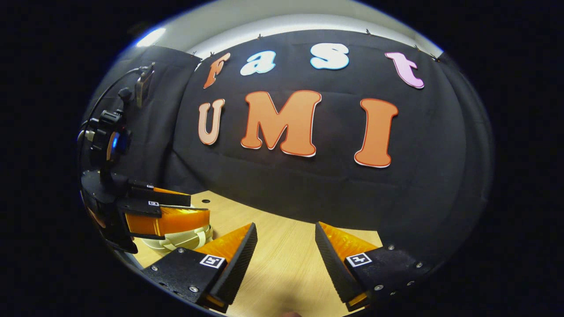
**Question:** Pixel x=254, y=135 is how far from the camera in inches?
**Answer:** around 25.0 inches

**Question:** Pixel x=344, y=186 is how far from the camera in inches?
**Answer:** around 21.0 inches

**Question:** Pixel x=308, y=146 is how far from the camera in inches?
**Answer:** around 21.6 inches

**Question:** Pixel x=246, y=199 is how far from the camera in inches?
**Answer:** around 29.8 inches

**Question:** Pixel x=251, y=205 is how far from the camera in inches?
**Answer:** around 29.8 inches

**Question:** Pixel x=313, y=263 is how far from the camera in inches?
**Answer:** around 14.6 inches

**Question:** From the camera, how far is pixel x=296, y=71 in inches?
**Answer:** around 20.6 inches

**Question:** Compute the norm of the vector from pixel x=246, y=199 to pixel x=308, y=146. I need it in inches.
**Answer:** around 19.0 inches

